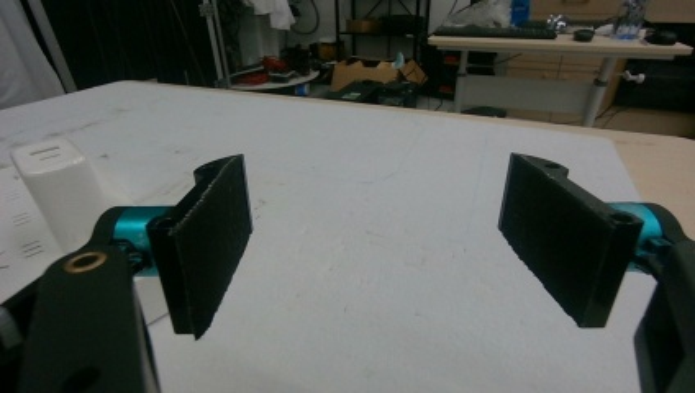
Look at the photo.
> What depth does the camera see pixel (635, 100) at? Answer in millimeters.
2037 millimeters
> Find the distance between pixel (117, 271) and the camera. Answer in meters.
0.063 meters
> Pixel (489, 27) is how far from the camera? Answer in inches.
57.6 inches
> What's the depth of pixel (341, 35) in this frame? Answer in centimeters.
328.3 centimeters
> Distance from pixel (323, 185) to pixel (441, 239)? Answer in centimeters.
11.3 centimeters
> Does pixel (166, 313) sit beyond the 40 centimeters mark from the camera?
no
